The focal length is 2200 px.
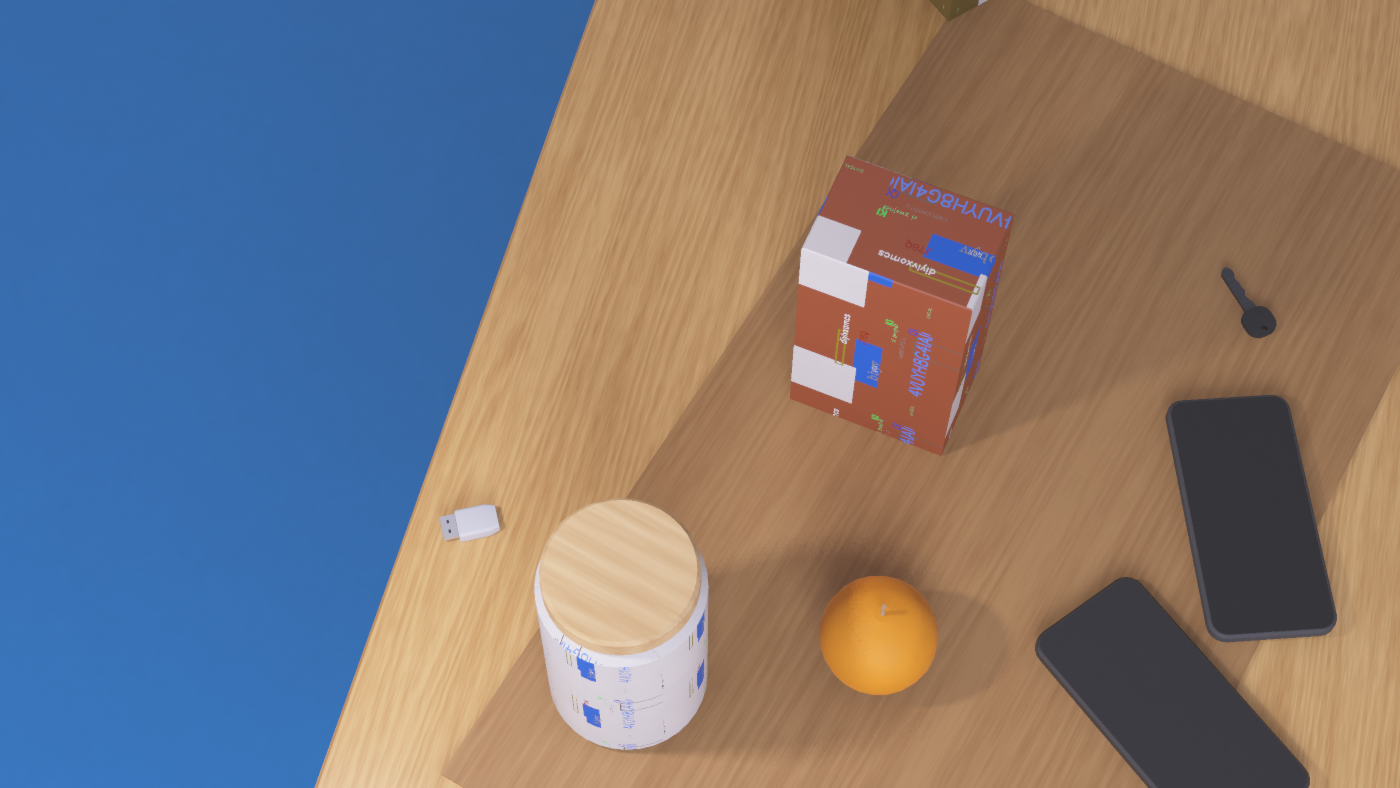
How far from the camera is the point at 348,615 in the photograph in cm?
204.5

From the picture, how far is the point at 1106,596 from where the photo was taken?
1.223 meters

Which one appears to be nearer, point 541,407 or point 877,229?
point 877,229

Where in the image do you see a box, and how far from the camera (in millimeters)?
[895,303], 1153 millimeters

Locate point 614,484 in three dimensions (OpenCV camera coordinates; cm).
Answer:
(-4.9, 5.2, 126.7)

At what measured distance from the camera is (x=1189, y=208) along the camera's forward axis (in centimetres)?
135.6

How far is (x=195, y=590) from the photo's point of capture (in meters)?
2.057

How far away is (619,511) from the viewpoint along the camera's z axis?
3.592 feet

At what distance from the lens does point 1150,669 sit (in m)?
1.203

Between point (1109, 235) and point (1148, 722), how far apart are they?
0.317 metres

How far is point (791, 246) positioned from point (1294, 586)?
1.179 ft

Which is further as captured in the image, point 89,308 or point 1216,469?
point 89,308

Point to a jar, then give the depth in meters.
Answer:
[624,622], 1.067 meters

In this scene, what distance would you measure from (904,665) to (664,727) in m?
0.131

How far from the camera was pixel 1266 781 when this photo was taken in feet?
3.847

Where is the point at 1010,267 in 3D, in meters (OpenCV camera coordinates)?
(0.189, -0.077, 1.335)

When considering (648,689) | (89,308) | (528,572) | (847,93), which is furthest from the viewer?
(89,308)

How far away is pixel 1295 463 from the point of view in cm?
126.3

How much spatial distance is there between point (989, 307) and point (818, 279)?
11.2cm
